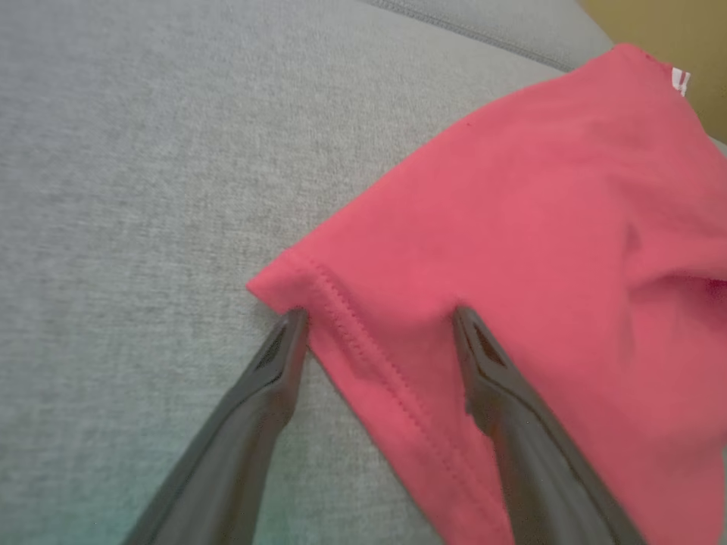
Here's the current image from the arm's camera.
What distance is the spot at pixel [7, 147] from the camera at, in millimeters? 111 mm
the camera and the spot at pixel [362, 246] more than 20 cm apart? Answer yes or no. No
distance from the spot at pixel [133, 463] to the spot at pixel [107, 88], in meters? 0.129 m
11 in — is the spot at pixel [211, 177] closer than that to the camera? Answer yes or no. Yes
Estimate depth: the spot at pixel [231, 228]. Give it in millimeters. 118 mm
